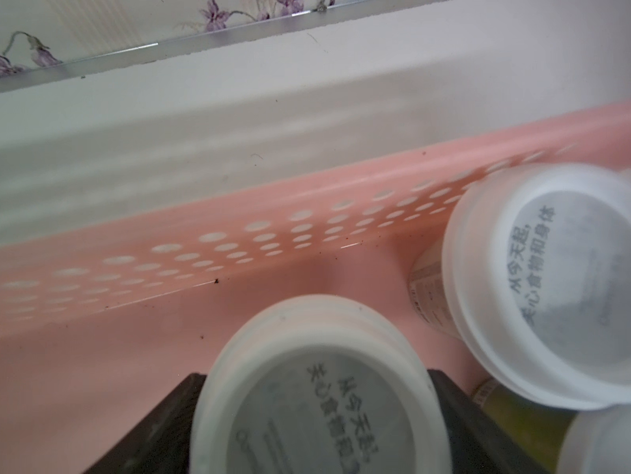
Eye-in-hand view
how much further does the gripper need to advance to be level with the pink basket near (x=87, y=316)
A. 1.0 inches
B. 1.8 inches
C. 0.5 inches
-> B
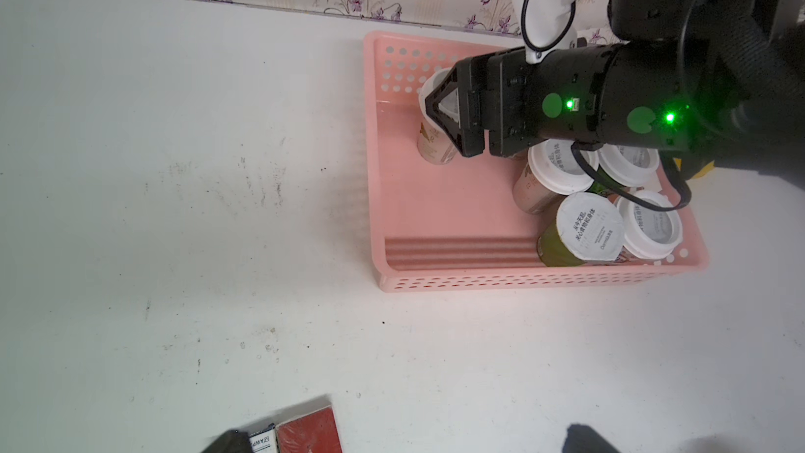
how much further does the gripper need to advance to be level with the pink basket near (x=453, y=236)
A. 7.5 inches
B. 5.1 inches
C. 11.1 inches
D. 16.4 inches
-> C
